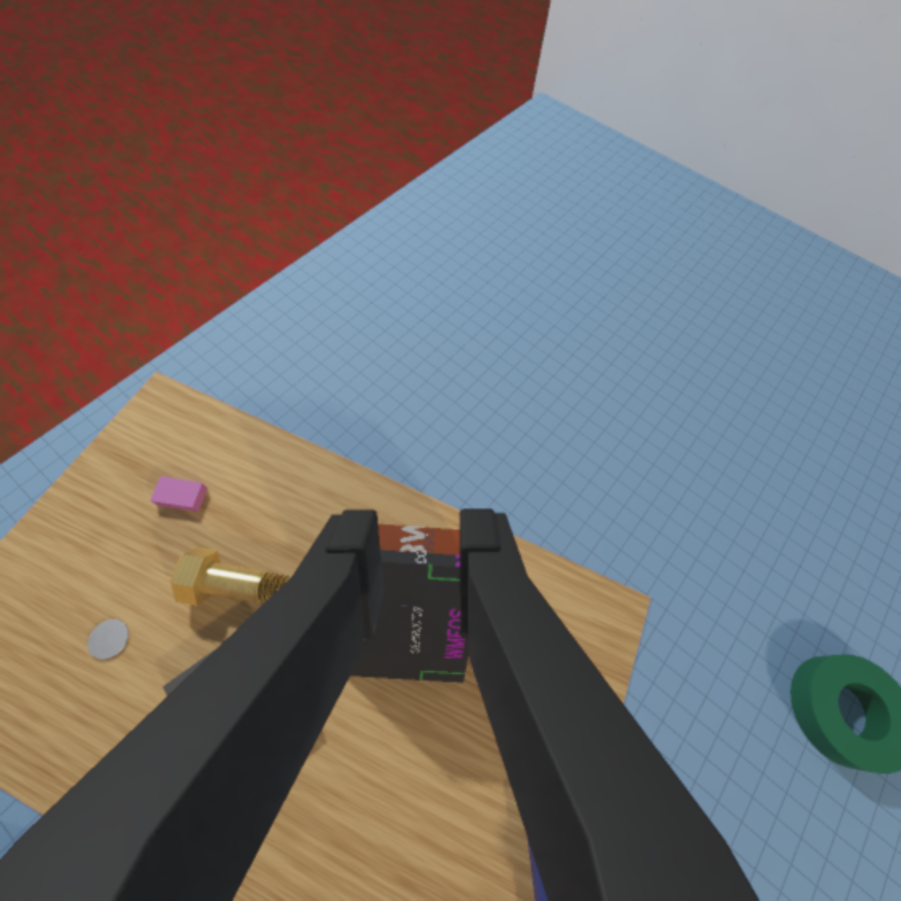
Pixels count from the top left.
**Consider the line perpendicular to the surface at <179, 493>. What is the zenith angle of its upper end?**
0 degrees

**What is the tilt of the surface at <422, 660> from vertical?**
27 degrees

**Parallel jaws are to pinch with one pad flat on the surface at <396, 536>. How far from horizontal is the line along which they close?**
90 degrees

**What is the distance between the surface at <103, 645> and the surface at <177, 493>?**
0.104 m

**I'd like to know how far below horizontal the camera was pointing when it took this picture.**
64 degrees

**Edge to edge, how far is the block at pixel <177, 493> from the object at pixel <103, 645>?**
0.078 m

